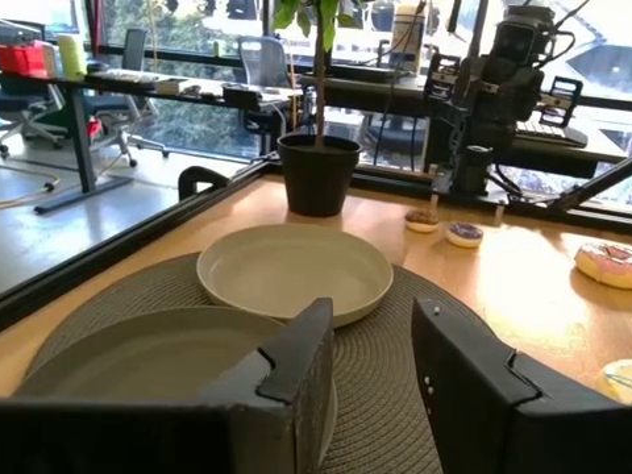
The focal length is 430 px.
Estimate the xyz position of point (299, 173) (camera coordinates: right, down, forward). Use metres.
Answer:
(-0.022, -0.088, 0.589)

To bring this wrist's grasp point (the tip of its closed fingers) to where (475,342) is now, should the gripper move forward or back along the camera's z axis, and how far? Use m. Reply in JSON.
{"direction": "back", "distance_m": 0.033}

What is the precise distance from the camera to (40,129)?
3708mm

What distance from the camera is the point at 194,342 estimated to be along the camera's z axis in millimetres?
334

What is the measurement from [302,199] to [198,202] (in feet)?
0.476

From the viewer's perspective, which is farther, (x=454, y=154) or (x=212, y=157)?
(x=212, y=157)

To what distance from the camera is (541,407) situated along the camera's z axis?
2.10 inches

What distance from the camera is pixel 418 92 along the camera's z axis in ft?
3.280

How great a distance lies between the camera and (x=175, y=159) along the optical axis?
3940 millimetres

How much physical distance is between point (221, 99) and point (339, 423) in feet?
7.320

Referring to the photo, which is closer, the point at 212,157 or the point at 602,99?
the point at 602,99

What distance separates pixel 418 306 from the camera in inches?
3.93

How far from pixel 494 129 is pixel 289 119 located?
7.088ft

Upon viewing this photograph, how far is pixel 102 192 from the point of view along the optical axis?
3.164m

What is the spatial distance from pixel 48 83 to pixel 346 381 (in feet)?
8.987

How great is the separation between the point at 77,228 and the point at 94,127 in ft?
4.707

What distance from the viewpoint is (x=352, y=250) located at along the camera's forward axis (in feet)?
1.626

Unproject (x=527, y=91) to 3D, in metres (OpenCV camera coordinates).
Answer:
(0.252, -0.174, 0.496)

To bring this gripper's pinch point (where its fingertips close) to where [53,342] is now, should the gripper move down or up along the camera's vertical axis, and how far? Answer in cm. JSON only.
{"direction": "down", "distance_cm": 6.1}

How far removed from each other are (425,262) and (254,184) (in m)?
0.349

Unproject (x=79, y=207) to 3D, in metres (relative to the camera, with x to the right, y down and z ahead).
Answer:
(-1.564, -0.196, 2.892)

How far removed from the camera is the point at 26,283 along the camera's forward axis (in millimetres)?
379

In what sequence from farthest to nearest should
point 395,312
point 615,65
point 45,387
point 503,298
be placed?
point 615,65 → point 503,298 → point 395,312 → point 45,387

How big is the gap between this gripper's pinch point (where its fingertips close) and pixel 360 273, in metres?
0.354

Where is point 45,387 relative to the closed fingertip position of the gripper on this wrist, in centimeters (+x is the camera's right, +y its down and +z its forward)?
(-18.5, 7.4, 16.3)

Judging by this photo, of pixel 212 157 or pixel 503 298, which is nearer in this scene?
pixel 503 298

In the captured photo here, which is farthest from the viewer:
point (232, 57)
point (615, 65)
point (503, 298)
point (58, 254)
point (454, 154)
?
point (232, 57)
